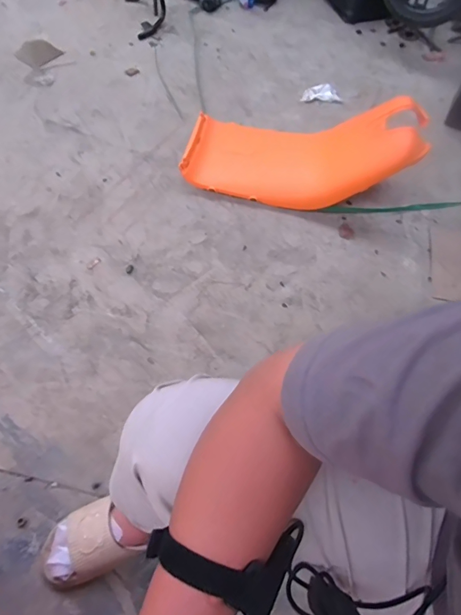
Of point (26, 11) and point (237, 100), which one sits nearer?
point (237, 100)

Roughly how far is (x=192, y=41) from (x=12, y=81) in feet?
2.367

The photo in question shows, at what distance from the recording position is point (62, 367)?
970 millimetres

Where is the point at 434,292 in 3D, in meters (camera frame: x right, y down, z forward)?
(0.573, -0.042, 1.143)

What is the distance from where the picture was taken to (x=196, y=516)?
12.00 inches

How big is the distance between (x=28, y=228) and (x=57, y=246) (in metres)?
0.111

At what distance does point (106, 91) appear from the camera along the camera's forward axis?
1.508 metres

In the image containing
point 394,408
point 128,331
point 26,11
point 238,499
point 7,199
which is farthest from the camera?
point 26,11

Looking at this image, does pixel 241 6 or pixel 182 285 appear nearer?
pixel 182 285

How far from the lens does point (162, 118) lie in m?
1.446

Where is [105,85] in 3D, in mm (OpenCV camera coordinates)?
(-461, -819, 1530)

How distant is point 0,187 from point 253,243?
0.767 metres

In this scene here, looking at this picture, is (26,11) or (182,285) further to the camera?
(26,11)

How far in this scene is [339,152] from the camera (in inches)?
45.59

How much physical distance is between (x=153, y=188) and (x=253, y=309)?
52.1 cm

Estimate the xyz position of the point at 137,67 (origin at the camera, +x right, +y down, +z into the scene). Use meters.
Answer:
(-0.358, -0.926, 1.593)

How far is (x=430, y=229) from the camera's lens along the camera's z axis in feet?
4.163

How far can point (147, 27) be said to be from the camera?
174.3 cm

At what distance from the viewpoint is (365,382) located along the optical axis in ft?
0.803

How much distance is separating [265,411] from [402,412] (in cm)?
11.0

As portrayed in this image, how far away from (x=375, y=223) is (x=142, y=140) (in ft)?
2.662

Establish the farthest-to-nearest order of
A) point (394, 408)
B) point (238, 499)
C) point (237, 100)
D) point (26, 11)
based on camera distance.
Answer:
1. point (26, 11)
2. point (237, 100)
3. point (238, 499)
4. point (394, 408)

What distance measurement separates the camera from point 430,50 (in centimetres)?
196.7
